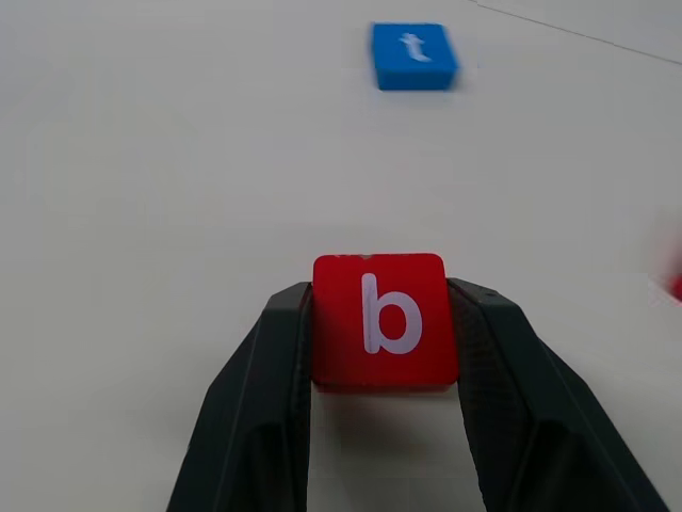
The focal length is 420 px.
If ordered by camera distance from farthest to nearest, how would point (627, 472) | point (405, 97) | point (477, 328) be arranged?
point (405, 97)
point (477, 328)
point (627, 472)

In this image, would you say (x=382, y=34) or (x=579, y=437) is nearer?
(x=579, y=437)

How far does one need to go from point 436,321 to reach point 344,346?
0.067 feet

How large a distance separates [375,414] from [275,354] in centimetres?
4.6

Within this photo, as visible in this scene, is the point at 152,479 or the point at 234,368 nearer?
the point at 234,368

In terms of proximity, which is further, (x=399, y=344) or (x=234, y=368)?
(x=399, y=344)

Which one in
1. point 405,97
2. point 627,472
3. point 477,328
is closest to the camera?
point 627,472

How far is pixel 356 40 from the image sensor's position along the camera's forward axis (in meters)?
0.186

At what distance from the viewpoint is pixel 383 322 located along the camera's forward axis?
91mm

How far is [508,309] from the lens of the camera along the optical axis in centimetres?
7.6

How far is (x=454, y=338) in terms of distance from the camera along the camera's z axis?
90 millimetres

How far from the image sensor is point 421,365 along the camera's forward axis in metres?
0.088

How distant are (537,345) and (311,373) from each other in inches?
1.74

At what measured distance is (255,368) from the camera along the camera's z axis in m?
0.066

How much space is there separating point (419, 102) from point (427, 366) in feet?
0.387

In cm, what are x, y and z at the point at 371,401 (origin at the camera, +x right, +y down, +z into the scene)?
(0.9, 3.6, 10.4)

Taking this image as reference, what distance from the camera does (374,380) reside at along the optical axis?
0.087 m

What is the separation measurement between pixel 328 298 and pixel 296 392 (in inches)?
1.29

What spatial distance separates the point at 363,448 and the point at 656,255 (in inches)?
4.51

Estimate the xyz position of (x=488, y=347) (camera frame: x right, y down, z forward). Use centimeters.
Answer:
(2.6, 1.5, 7.0)

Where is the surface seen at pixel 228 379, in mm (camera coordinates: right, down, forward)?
(-17, 20, 67)

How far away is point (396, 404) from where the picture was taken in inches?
4.09

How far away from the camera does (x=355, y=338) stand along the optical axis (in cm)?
9.0
